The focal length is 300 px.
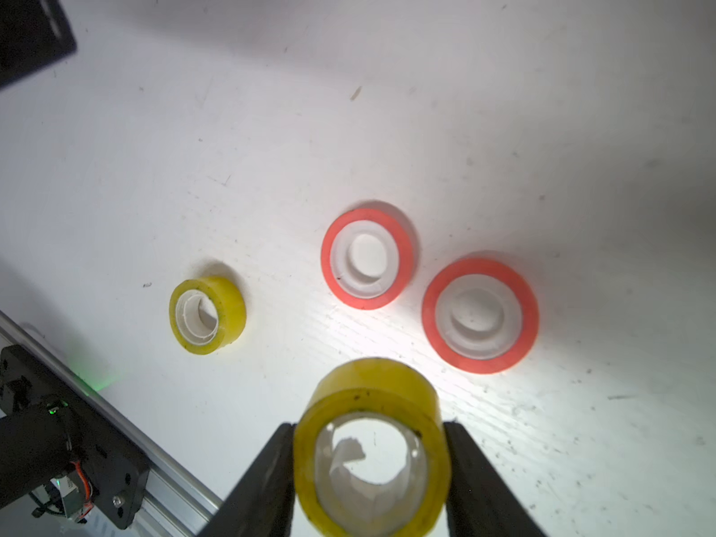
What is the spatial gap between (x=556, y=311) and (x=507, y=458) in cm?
7.6

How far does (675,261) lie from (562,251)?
41 mm

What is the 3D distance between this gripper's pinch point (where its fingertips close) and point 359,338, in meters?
0.080

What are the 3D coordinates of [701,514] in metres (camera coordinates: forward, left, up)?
(0.128, -0.150, -0.100)

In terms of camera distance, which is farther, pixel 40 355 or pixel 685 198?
pixel 40 355

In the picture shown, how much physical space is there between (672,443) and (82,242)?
0.395 meters

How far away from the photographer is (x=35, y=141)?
0.259 metres

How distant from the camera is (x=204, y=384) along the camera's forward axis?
8.77 inches

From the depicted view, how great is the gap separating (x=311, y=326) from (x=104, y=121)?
0.213 meters

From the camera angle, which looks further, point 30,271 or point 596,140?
point 30,271

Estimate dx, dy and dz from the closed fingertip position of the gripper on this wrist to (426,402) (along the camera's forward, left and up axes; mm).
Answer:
(-18, -14, 18)

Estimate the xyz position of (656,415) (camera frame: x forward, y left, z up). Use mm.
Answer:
(129, -132, -61)

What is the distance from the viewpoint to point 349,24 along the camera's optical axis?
15.6 cm

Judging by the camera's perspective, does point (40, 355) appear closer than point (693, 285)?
No

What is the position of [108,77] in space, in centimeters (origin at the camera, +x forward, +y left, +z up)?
(22.0, 17.9, 12.8)

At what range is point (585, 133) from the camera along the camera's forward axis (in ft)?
0.415

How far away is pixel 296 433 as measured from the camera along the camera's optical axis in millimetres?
76

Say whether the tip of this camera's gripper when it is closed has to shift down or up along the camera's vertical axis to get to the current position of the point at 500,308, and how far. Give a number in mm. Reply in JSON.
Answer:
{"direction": "up", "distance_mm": 32}

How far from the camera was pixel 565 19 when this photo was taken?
0.124 meters

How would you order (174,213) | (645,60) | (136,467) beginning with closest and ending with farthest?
(645,60)
(174,213)
(136,467)

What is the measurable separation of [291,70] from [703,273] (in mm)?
214

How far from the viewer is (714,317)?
0.389ft

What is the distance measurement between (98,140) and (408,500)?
0.298 m

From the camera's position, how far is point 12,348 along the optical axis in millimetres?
293

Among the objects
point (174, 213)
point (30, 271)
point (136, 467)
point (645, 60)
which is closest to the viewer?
point (645, 60)

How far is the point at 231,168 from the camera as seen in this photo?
19.2 cm

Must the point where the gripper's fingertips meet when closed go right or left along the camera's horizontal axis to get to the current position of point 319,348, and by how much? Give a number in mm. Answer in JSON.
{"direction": "left", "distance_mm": 27}
